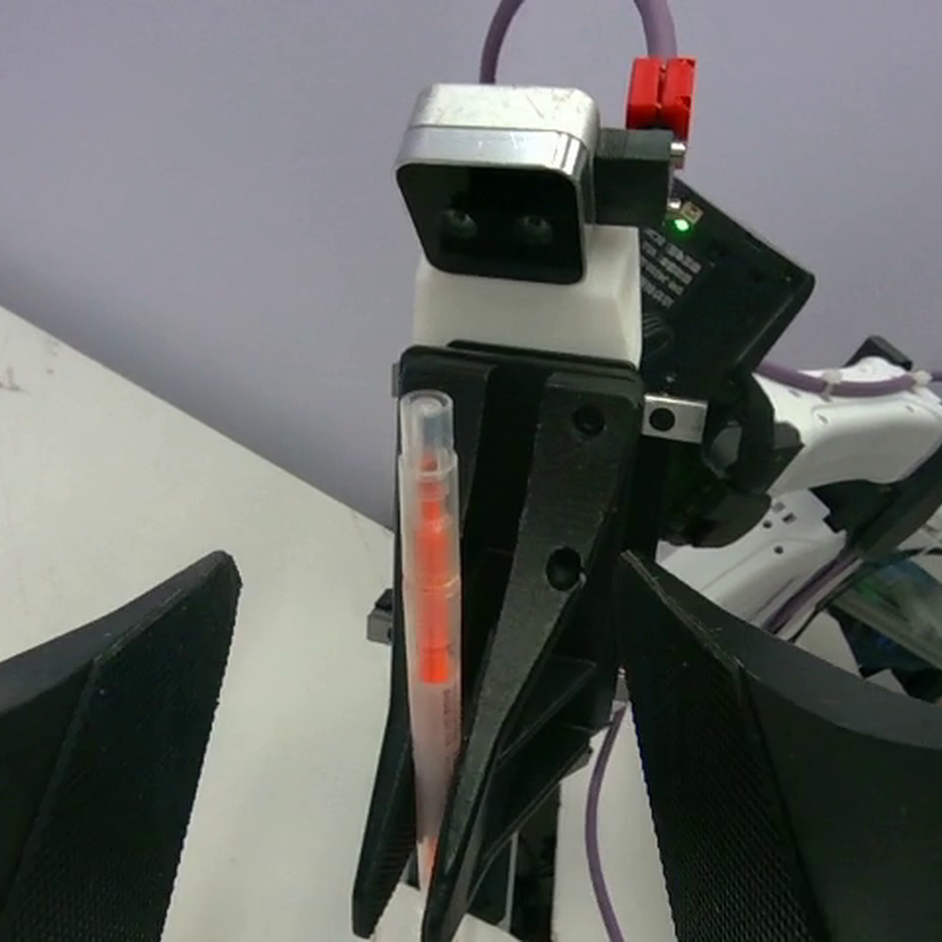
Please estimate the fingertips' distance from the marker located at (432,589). Approximately 0.6 cm.
